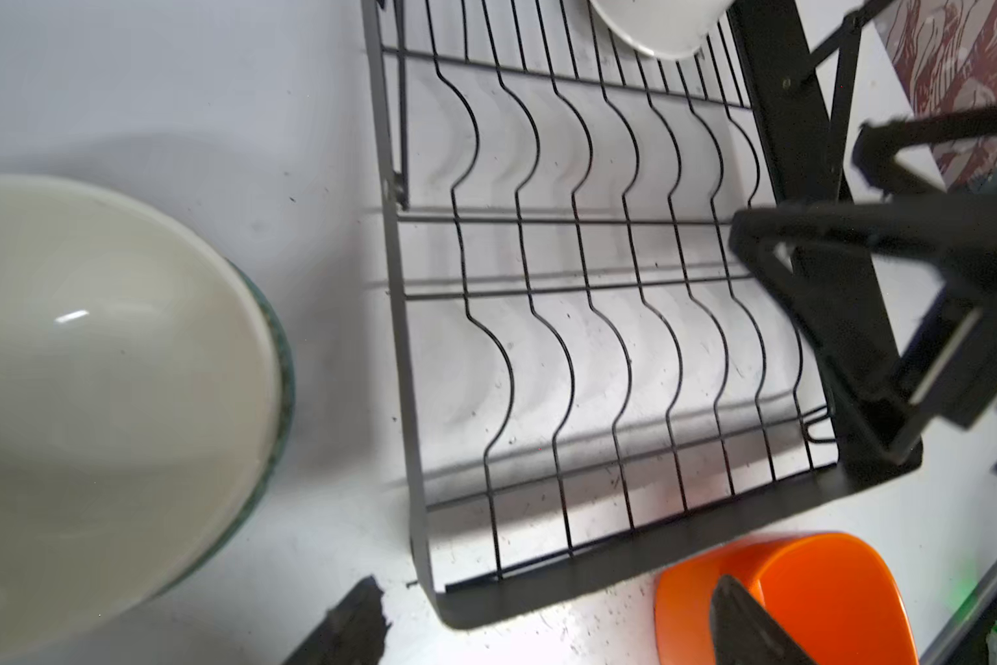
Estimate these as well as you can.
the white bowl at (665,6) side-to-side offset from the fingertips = 7.9 centimeters to the right
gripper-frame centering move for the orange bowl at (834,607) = 16.0 centimeters to the right and 13.9 centimeters down
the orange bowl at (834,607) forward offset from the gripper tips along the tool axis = 9.0 centimeters
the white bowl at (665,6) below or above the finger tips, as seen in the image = above
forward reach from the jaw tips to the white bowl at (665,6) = 26.6 centimeters
